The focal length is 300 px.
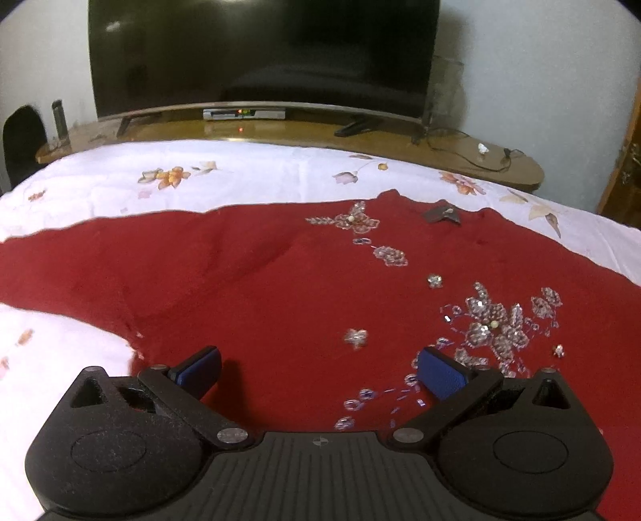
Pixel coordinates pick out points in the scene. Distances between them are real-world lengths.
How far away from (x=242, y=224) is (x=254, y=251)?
4.0 cm

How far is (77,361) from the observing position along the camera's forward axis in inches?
5.52

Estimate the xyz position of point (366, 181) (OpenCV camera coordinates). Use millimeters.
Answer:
(54, -113, 342)

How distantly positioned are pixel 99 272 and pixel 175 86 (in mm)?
843

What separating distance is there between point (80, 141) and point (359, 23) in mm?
1090

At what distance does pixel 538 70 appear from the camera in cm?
66.4

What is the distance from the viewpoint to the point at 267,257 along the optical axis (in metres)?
0.22

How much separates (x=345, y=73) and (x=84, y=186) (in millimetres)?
674

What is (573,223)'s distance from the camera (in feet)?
1.11

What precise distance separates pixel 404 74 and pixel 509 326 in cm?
72.7

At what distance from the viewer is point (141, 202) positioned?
0.28 meters

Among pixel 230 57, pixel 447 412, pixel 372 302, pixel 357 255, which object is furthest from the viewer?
pixel 230 57

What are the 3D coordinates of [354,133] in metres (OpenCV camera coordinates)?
(0.088, -0.378, 0.729)

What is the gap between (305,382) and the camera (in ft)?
0.49

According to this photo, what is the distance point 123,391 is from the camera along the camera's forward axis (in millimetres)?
78

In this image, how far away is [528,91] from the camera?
73.6 centimetres

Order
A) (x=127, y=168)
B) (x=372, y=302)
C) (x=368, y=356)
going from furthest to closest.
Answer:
1. (x=127, y=168)
2. (x=372, y=302)
3. (x=368, y=356)

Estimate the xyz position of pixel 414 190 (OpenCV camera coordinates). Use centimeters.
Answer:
(11.2, -10.4, 33.9)

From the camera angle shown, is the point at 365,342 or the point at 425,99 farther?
the point at 425,99

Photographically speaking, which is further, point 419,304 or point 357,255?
point 357,255

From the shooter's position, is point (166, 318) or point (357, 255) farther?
point (357, 255)

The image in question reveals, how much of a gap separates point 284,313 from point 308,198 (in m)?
0.16

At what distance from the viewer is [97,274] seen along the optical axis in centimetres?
19.2
